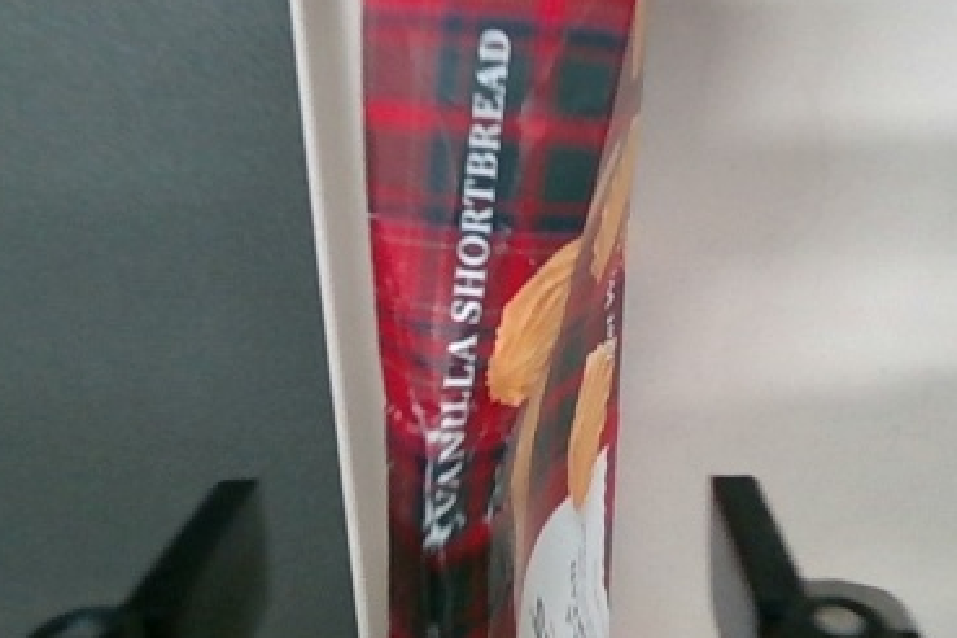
What's the horizontal offset of the red cookie box at (496, 302) from the tool tip in this view? 4 millimeters right
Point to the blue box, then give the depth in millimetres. No blue box visible
